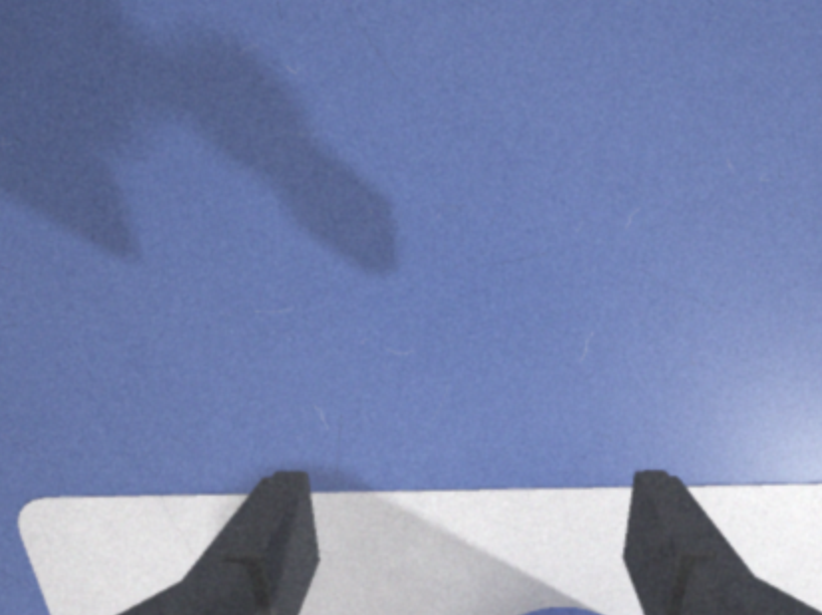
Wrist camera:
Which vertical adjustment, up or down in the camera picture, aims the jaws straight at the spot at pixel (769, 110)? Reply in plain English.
To point straight at the spot at pixel (769, 110), the robot's hand shifts in its camera picture up.

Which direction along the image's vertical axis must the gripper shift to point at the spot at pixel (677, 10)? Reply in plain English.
In the camera picture, the vertical way to aim at the spot at pixel (677, 10) is up.

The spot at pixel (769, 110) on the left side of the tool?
No.

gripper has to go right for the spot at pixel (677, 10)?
Yes.

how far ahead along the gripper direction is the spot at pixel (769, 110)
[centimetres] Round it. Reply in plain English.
Along the gripper's pointing direction, the spot at pixel (769, 110) lies ahead of the fingertips by 8 cm.

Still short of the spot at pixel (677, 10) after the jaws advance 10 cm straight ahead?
No.

